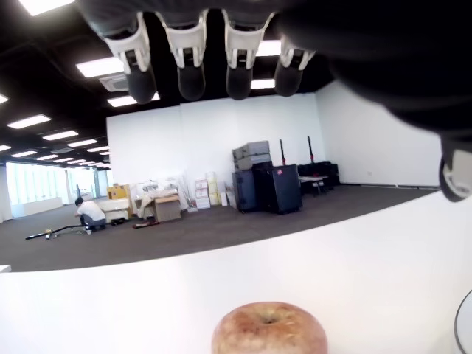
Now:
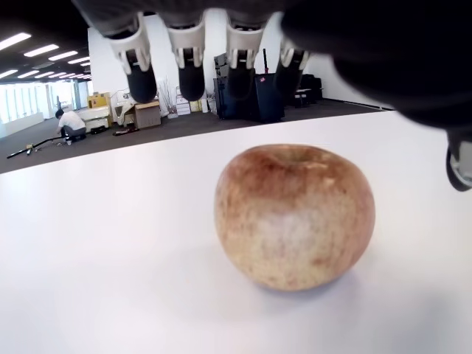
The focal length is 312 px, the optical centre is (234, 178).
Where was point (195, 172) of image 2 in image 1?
[208, 294]
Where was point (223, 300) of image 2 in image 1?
out of view
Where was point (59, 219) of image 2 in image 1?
[92, 330]
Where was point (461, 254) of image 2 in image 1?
out of view
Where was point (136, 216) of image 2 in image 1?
[158, 334]
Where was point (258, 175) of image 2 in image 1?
[236, 336]
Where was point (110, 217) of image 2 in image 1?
[136, 334]
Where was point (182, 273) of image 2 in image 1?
out of view
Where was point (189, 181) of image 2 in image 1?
[202, 304]
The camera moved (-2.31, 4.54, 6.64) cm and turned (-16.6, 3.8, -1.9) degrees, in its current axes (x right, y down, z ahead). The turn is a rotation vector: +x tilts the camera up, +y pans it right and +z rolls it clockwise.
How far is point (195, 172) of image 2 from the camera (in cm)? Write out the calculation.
Match in image 1: (208, 294)
Lens distortion: too large to triangulate
Estimated depth ≈ 38.3 cm
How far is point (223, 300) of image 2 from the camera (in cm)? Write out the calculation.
Match in image 1: out of view, so can't triangulate
Estimated depth ≈ 15.2 cm
